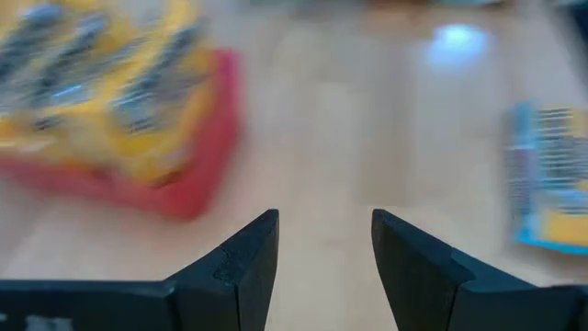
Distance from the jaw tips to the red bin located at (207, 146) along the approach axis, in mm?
Approx. 101 mm.
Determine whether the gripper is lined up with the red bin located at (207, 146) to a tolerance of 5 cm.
No.
